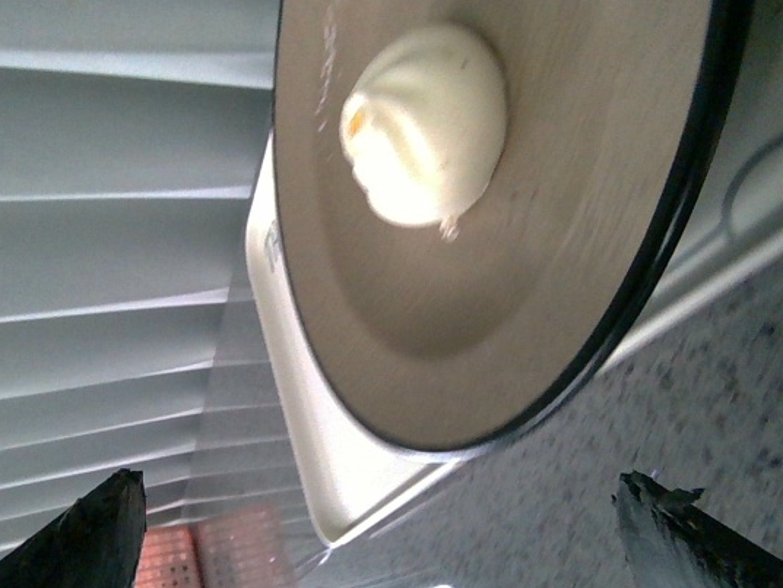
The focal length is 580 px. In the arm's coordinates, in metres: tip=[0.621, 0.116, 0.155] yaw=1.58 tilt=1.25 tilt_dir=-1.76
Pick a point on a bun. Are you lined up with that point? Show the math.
Bun: at (424, 122)
Going straight down, the gripper lands at: (765, 418)
Error right in the image ≈ -0.070 m
Error up in the image ≈ 0.064 m
Image right, in the arm's axes = (cos(yaw), sin(yaw)) = (cos(1.58), sin(1.58)) = (-0.009, 1.000)
Image up, in the arm's axes = (-sin(yaw), cos(yaw)) = (-1.000, -0.009)
Move = error right · image right + error up · image up = -0.070 · (-0.009, 1.000) + 0.064 · (-1.000, -0.009) = (-0.063, -0.071) m
New position = tip + move = (0.621, 0.116) + (-0.063, -0.071) = (0.558, 0.045) m
Length of the move = √((-0.063)² + (-0.071)²) = 0.095 m
Lined up (within 0.02 m)? 0.095 ≥ 0.02, so no
